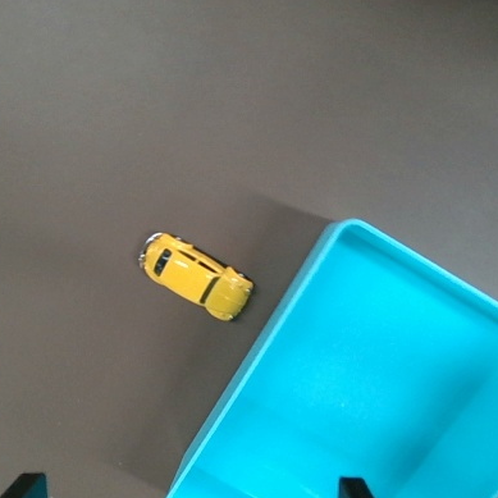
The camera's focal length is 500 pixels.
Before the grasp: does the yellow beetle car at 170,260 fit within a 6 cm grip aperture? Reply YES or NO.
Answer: YES
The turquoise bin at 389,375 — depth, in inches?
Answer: about 19.5 in
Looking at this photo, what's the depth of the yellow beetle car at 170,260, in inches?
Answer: about 17.8 in
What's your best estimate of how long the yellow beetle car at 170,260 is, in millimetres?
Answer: about 109 mm
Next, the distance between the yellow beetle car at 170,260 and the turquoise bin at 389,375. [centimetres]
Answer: about 24.5 cm
